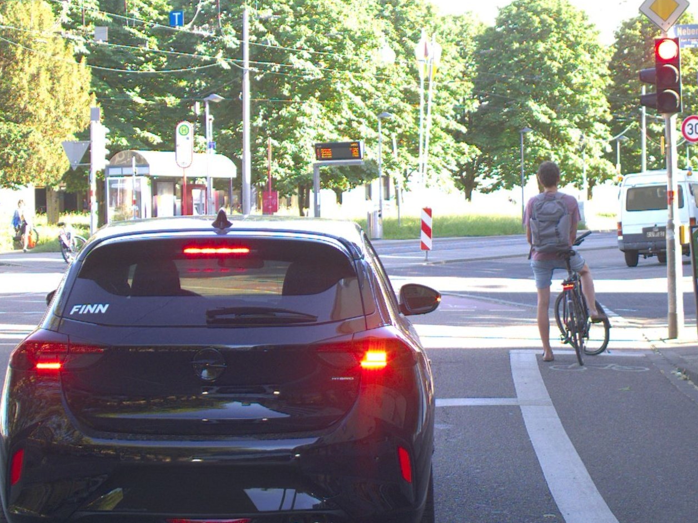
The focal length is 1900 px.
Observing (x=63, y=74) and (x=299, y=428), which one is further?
(x=63, y=74)

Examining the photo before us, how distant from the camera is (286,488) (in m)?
6.93

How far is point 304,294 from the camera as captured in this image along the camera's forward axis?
23.3 ft

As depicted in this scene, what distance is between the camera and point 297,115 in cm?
7794

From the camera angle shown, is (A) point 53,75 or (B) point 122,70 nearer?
(A) point 53,75

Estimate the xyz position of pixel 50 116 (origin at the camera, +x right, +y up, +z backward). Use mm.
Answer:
(-9909, 4797, -63115)

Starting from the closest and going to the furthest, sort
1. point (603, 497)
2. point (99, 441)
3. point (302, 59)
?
1. point (99, 441)
2. point (603, 497)
3. point (302, 59)

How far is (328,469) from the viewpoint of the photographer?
22.8 ft

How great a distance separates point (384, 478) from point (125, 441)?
965 millimetres

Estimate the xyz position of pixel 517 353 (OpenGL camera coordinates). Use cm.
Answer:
(165, -90, -1875)

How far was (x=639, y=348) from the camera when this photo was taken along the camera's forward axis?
65.1ft

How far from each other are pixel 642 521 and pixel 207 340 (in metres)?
3.01

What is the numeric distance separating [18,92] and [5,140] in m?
1.63

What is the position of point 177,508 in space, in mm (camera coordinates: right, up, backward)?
(-622, -888, -6903)

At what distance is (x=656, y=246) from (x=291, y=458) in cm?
3851

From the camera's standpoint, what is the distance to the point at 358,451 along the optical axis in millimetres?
6921

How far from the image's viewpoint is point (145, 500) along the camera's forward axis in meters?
6.74

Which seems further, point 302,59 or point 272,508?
point 302,59

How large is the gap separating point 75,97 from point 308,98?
561 inches

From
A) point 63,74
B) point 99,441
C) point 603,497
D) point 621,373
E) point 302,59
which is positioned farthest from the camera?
point 302,59

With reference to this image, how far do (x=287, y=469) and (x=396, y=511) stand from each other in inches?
18.4

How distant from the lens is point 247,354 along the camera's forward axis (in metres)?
6.96

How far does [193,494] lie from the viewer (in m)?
6.92
